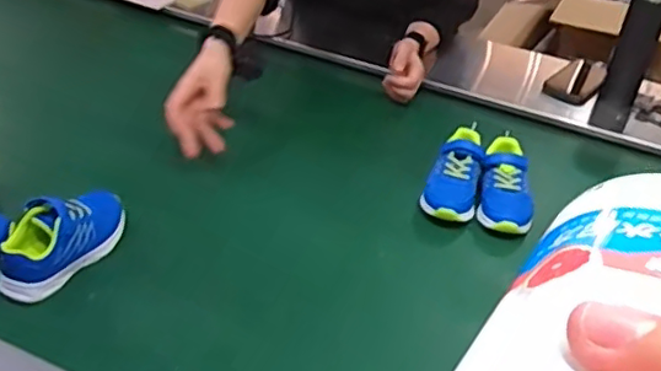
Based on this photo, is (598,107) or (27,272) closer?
(27,272)

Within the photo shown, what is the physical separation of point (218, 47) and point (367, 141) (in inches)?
15.14

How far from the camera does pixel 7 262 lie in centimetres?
72.9

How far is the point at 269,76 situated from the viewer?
123.4cm

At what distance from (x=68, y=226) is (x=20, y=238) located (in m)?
0.053

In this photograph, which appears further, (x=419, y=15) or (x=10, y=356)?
(x=419, y=15)

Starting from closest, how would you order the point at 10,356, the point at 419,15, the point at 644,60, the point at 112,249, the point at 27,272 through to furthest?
the point at 10,356 < the point at 27,272 < the point at 112,249 < the point at 644,60 < the point at 419,15

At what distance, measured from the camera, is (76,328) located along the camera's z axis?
0.727 meters

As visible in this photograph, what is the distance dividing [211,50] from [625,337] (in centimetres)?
87.8

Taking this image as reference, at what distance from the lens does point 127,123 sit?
1.570m

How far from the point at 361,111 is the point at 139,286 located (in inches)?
24.49

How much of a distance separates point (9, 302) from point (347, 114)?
68.1cm

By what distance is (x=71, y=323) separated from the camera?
73.4 centimetres

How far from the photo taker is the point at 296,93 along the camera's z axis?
4.131 ft

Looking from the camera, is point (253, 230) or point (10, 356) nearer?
point (10, 356)

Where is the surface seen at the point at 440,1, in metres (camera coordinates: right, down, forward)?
(0.215, -0.359, 1.327)

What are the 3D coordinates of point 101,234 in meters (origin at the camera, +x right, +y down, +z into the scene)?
(-0.272, 0.058, 0.817)

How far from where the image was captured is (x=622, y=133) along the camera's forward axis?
121.4 centimetres

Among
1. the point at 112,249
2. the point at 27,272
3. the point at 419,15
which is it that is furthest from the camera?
the point at 419,15

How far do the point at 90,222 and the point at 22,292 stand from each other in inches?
4.15

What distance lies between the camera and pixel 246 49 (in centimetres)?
118.3

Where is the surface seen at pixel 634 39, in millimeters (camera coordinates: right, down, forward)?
(525, -251, 1166)

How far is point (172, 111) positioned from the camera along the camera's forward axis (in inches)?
35.93
